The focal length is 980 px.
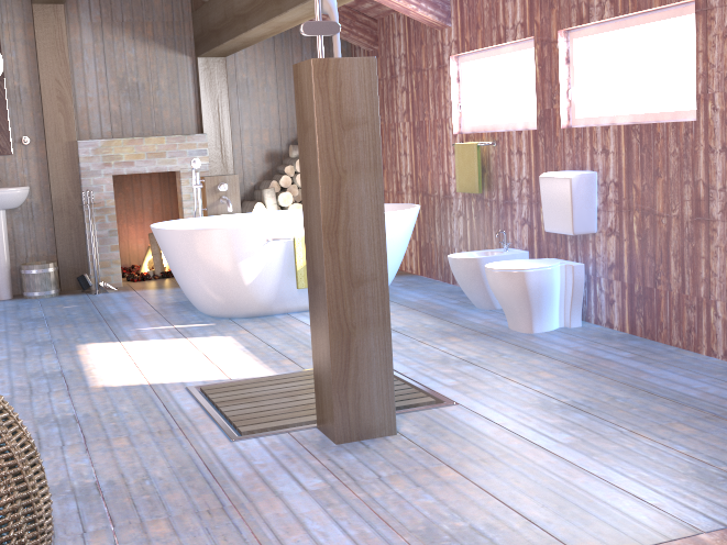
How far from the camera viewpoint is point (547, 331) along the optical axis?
18.6 ft

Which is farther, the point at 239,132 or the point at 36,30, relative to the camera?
the point at 239,132

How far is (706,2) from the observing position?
4606 millimetres

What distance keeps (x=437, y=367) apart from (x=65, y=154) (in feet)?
15.8

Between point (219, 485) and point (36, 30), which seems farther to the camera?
point (36, 30)

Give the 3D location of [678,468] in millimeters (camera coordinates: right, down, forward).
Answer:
(1069, 667, 3320)

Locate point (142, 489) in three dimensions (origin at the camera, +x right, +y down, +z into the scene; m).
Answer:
(-0.78, 0.76, 3.42)

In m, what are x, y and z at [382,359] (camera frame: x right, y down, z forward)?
(0.07, 0.34, 3.82)

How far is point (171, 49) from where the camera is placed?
28.7 ft

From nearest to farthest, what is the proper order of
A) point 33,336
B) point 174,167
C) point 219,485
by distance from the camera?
point 219,485 < point 33,336 < point 174,167

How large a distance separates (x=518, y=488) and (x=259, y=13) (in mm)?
4416

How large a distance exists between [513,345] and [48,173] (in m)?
4.84

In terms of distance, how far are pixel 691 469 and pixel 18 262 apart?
262 inches

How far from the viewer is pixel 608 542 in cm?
277

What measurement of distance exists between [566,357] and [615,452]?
1.50 metres

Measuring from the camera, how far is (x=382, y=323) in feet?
12.5

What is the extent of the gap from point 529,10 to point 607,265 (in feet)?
5.69

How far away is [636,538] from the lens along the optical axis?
2.78 metres

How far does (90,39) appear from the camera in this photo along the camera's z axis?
8.50m

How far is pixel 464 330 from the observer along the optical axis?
5.85 metres

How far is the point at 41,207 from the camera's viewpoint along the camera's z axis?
8498mm

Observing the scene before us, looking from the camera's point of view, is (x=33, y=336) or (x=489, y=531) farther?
(x=33, y=336)

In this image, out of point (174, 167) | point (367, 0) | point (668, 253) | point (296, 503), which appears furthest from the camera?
point (174, 167)
